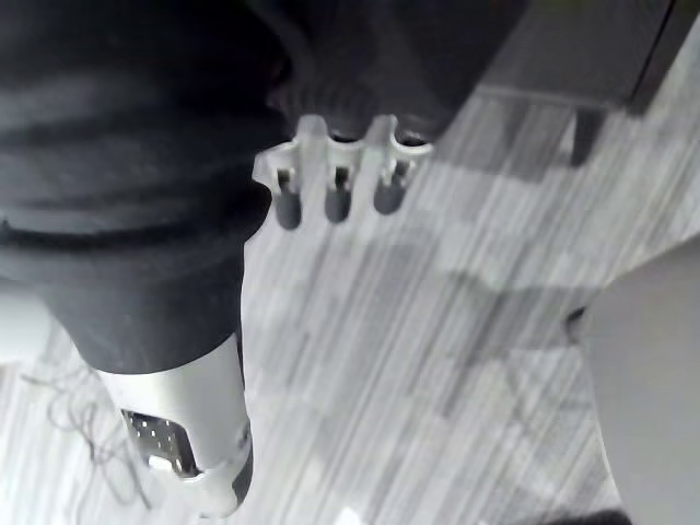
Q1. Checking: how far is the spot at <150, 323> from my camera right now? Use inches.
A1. 3.8

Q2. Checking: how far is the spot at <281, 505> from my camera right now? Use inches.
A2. 27.5

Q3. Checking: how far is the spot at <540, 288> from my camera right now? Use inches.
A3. 19.8

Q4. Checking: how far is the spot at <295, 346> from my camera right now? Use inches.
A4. 27.6

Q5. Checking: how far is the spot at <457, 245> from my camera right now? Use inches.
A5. 22.0

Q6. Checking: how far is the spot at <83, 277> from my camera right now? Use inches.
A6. 4.2

